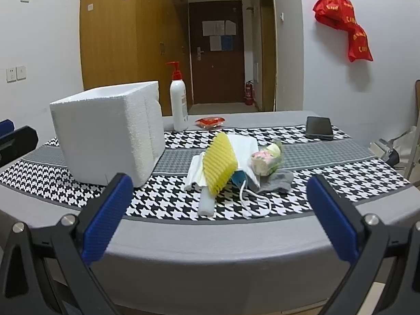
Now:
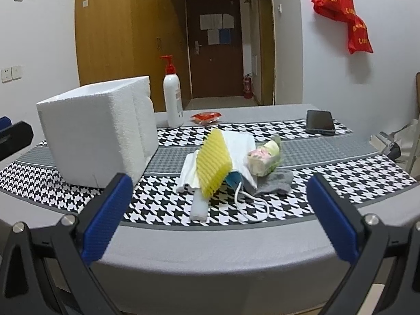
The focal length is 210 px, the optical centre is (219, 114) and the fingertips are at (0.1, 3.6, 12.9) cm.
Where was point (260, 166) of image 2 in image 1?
[263, 167]
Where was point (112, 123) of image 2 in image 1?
[126, 124]
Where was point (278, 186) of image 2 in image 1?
[279, 185]
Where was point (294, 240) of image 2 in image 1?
[294, 234]
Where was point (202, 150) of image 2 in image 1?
[209, 152]
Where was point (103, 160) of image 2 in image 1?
[113, 160]
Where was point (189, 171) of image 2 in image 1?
[196, 171]
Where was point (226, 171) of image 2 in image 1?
[232, 170]
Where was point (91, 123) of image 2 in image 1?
[105, 124]
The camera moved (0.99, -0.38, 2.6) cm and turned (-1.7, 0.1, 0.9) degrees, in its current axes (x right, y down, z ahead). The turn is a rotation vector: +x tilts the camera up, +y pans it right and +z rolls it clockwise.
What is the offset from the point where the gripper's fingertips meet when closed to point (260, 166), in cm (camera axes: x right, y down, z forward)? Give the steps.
Match in image 1: (263, 167)
Lens distortion: small
Without the rotation = (263, 167) rotated by (1.7, -0.1, -0.9) degrees = (263, 160)
Parallax in y = 160 - 166 = -6 px, too small to triangulate
Estimated depth: about 28.6 cm
Right of the camera: about 5.9 cm
Down from the camera: about 7.3 cm
Offset = (right, down, depth) - fingertips = (5.9, 7.3, 28.6) - (0.1, 3.6, 12.9) = (5.8, 3.7, 15.7) cm
Is that point where the fingertips would close? no
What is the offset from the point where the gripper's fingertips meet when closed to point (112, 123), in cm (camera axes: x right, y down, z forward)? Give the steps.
Match in image 1: (126, 124)
Lens distortion: too large to triangulate
Estimated depth: about 27.0 cm
Right of the camera: about -15.0 cm
Down from the camera: about 1.2 cm
Offset = (right, down, depth) - fingertips = (-15.0, 1.2, 27.0) - (0.1, 3.6, 12.9) = (-15.1, -2.4, 14.1) cm
Is that point where the fingertips would close? no
